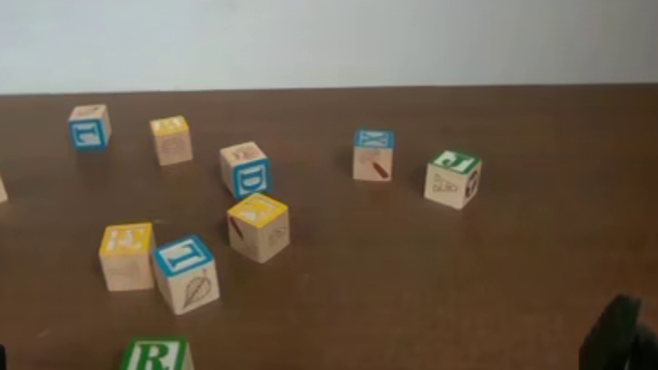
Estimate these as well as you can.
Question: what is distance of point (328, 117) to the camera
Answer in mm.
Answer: 562

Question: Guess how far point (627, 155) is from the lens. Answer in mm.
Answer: 500

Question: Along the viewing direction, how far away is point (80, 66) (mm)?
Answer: 603

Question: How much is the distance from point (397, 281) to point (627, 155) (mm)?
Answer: 265

